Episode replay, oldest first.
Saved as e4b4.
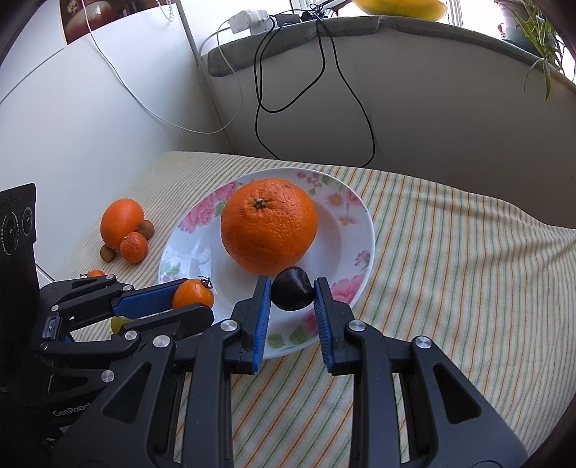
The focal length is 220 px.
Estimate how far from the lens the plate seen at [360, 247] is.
5.7 inches.

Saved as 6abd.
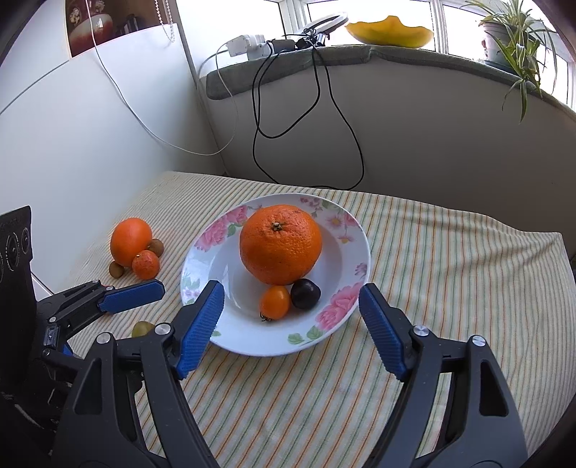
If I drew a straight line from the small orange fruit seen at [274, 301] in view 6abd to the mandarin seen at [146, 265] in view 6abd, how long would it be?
7.0 inches.

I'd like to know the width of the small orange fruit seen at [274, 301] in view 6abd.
1.0 inches.

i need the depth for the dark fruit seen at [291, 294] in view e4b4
4.5 inches.

